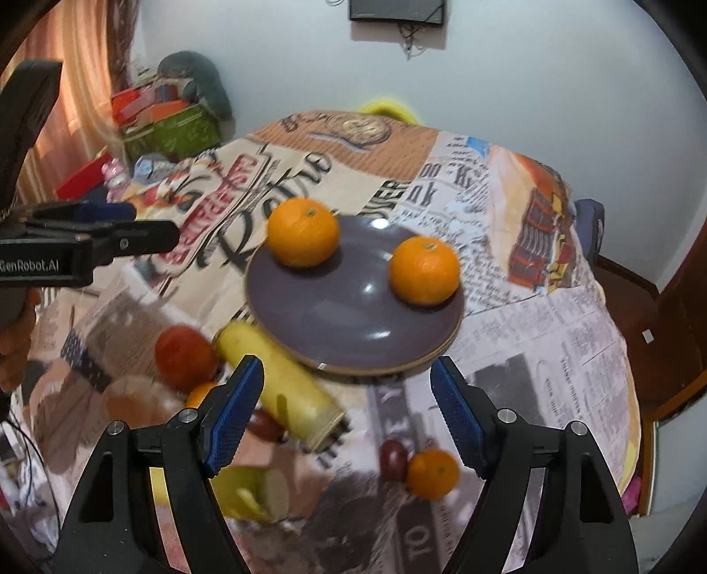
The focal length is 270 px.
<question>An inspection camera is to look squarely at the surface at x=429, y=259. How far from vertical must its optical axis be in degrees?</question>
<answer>About 18°</answer>
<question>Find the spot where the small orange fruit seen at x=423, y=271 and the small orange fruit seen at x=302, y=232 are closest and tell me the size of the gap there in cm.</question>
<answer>About 4.8 cm</answer>
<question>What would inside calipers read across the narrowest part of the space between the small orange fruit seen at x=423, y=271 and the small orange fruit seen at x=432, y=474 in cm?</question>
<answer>About 11.5 cm</answer>
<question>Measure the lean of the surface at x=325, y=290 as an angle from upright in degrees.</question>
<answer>About 87°</answer>
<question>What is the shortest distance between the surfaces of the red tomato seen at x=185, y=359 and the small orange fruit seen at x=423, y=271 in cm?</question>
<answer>About 14.8 cm</answer>
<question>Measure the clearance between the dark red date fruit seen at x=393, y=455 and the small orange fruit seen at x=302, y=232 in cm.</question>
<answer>About 15.2 cm</answer>
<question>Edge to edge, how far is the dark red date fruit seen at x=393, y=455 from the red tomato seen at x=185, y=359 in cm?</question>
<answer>About 12.4 cm</answer>
